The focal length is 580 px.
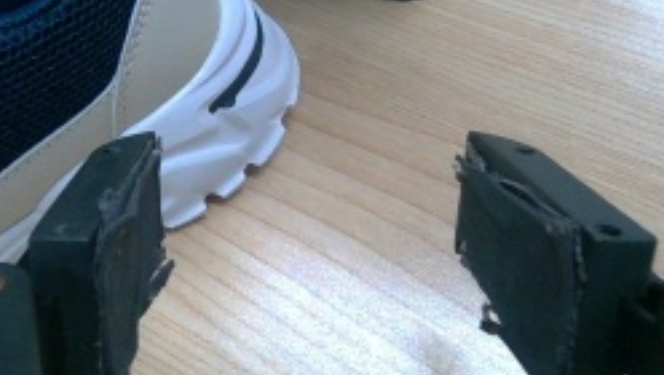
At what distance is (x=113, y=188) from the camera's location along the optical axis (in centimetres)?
7.8

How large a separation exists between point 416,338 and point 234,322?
0.149 feet

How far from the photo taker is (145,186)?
85 millimetres

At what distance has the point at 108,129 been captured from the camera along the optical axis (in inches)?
5.26

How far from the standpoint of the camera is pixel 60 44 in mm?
110

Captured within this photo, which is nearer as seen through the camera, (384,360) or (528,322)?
(528,322)

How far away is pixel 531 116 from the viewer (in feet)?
0.583

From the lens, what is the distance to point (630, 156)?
16.8 cm

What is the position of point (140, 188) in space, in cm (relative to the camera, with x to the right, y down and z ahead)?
(-2.8, 0.0, 8.2)

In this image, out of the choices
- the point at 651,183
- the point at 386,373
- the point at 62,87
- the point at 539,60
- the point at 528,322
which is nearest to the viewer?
the point at 528,322

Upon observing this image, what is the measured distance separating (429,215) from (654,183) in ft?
0.192

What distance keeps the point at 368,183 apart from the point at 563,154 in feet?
0.179

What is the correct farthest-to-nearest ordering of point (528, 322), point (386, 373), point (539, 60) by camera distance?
point (539, 60)
point (386, 373)
point (528, 322)

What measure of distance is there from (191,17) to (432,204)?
0.082m

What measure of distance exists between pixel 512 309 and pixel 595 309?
1.7 centimetres

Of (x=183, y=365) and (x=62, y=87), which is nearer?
(x=62, y=87)

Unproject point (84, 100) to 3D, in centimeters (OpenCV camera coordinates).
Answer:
(-5.5, -1.9, 12.3)

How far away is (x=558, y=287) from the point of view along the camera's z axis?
3.06 inches

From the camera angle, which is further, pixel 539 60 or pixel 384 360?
pixel 539 60

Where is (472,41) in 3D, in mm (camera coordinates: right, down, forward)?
(46, -48, 195)

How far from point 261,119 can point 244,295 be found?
0.049m

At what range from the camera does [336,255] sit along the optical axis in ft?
0.521

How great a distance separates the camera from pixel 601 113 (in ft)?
0.579
